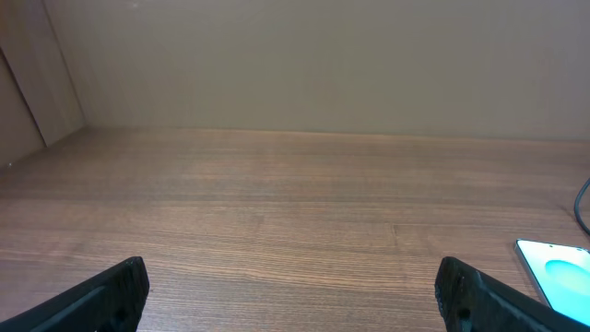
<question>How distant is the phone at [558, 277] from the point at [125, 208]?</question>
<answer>51.1 cm</answer>
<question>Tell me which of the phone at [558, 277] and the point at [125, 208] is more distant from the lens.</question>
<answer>the point at [125, 208]</answer>
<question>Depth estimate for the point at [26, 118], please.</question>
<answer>55.2 cm</answer>
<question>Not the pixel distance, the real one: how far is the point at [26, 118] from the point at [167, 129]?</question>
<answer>24.4 cm</answer>
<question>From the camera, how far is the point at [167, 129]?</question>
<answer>65.3 cm</answer>
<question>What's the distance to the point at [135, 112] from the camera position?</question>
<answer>65.5 cm</answer>
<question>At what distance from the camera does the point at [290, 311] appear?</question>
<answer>27.3 cm</answer>
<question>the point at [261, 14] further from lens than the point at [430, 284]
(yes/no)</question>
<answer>yes</answer>
